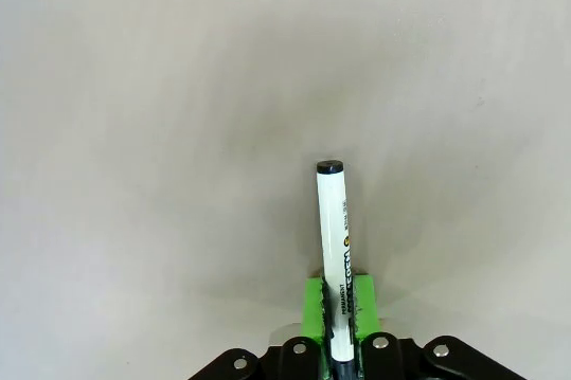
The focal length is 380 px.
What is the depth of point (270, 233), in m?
0.152
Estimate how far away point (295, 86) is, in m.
0.134
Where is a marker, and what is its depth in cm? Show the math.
Location: (339, 277)
Opposite edges: (325, 294), (352, 293)
Apparent span = sqrt((352 - 325)**2 + (294 - 293)**2) = 27 px
Actual span ~ 1.1 cm
Distance = focal length * actual span / apparent span = 380 * 1.1 / 27 = 15.5 cm
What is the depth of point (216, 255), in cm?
15.6
